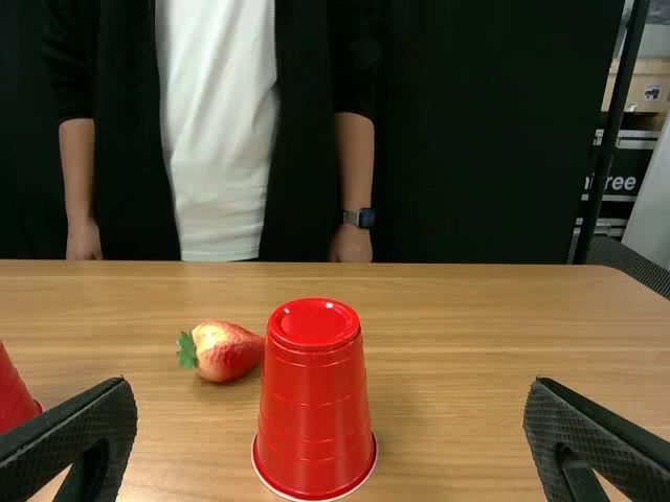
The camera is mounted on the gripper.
How far back from the point at <253, 392> is the point at <615, 127> along the optical axis?
It's 69.2 cm farther away.
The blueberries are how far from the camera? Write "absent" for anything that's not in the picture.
absent
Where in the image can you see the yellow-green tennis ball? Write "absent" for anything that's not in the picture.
absent
Where in the image do you see the strawberry, and how far from the camera (in centimetres)? Write "absent" for anything that's not in the picture.
<222, 350>, 36.3 cm
More than 66 cm between the camera and the point at <187, 421>?
No.
